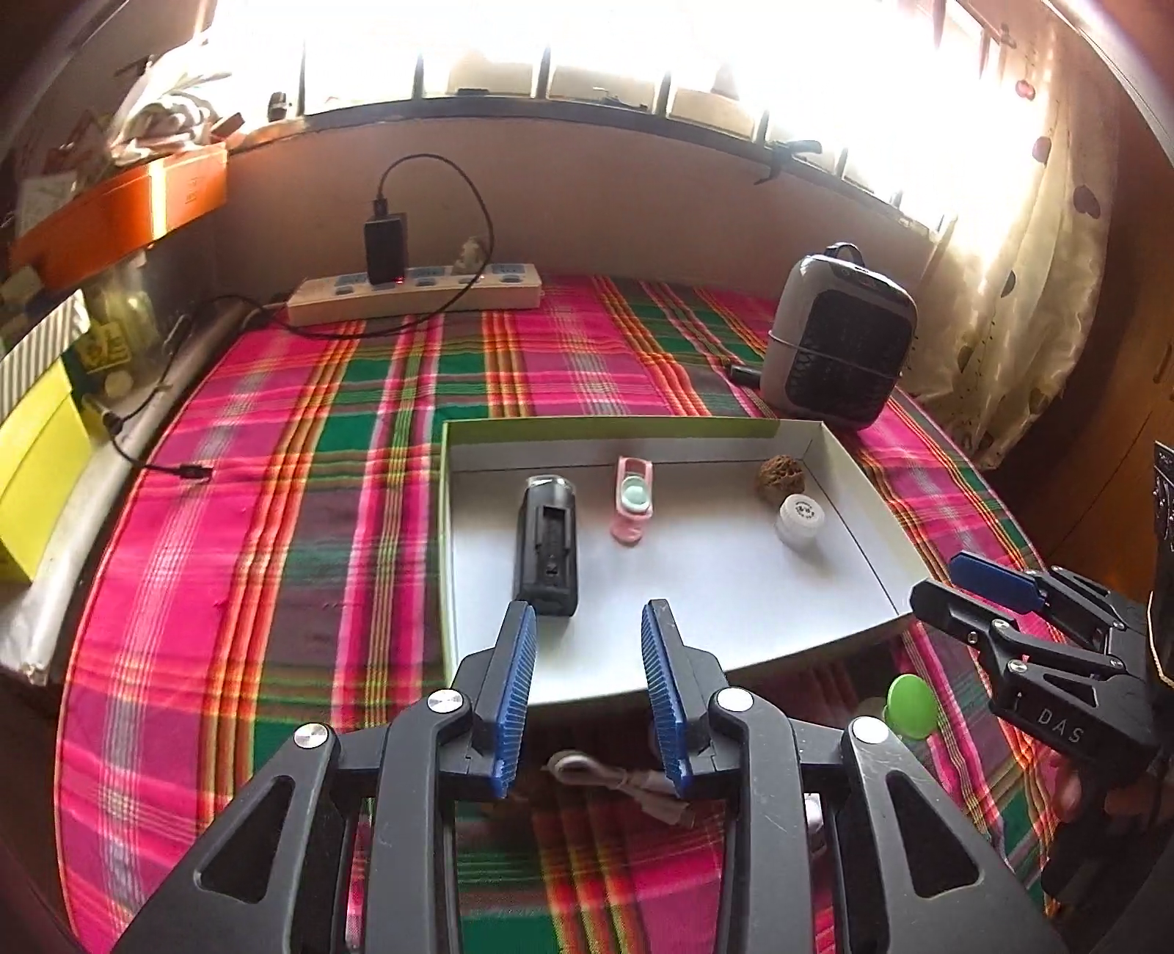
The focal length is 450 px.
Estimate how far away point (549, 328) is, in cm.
38.4
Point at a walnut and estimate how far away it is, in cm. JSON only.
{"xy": [780, 478], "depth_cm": 24.4}
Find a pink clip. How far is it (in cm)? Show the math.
Location: (633, 475)
Edges: (629, 544), (638, 458)
Apparent size = sqrt((638 - 629)^2 + (544 - 458)^2) = 86 px
Real size: about 4.6 cm
Distance from the camera = focal length * real size / apparent size = 450 * 4.6 / 86 = 24.1 cm
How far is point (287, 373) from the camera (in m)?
0.294
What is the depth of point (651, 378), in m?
0.345
